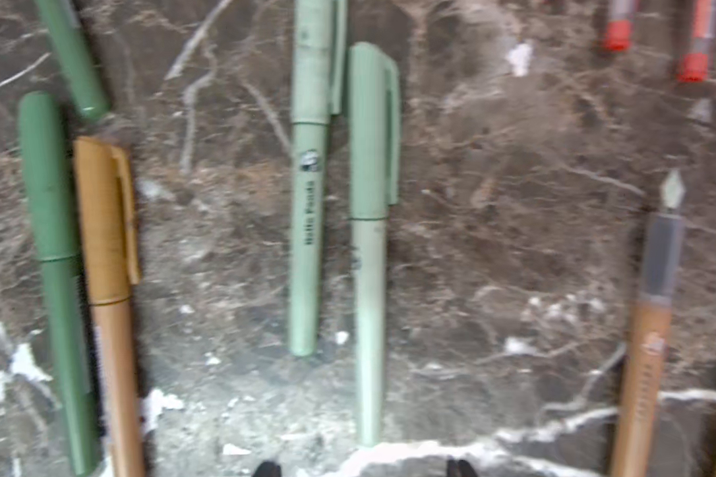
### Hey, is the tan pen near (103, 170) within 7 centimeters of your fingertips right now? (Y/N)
N

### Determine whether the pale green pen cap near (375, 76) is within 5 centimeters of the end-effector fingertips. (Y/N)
N

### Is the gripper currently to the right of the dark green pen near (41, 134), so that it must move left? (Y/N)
Y

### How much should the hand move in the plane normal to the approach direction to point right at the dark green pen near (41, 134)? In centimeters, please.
left: 11.5 centimeters, up: 3.3 centimeters

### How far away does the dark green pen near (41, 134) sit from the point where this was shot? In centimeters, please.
16.3 centimeters

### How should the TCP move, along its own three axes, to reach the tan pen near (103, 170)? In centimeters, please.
left: 9.3 centimeters, up: 2.2 centimeters, forward: 8.9 centimeters

